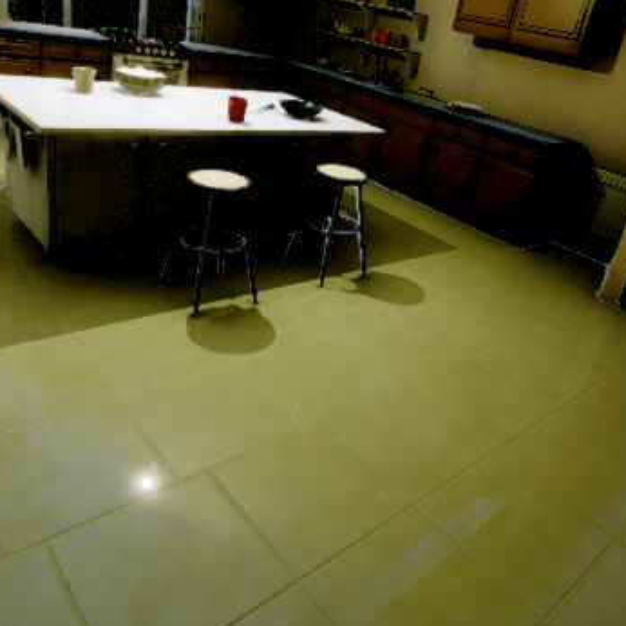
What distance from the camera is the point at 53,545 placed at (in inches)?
67.9

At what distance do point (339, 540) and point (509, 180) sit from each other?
3.42 metres

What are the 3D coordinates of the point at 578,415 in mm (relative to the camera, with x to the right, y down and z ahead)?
(1220, 458, 2603)

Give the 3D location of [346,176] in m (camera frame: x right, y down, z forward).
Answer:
(0.20, -0.77, 3.17)

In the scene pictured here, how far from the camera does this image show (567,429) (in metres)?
2.50

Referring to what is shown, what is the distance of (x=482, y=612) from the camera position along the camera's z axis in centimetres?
170

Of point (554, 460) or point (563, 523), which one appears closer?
point (563, 523)

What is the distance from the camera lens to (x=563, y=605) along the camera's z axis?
1749 mm

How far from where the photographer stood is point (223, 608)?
162 centimetres

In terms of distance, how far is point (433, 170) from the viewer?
16.3 ft

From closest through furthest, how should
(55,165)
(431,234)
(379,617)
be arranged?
(379,617) → (55,165) → (431,234)

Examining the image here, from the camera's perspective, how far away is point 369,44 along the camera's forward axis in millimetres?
5915

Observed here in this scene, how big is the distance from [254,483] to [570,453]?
130 cm

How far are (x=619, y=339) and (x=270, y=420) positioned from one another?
227cm

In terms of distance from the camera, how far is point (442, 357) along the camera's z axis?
113 inches

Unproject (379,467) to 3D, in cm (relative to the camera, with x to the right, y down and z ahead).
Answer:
(25, 55, 215)

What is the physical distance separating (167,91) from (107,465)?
2.56 meters

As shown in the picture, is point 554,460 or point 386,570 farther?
point 554,460

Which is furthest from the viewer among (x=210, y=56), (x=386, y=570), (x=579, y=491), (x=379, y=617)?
(x=210, y=56)

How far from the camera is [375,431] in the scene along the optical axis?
232cm

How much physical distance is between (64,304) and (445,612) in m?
2.09

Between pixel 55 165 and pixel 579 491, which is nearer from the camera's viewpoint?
pixel 579 491

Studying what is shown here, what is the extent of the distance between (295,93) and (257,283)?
3.65 metres
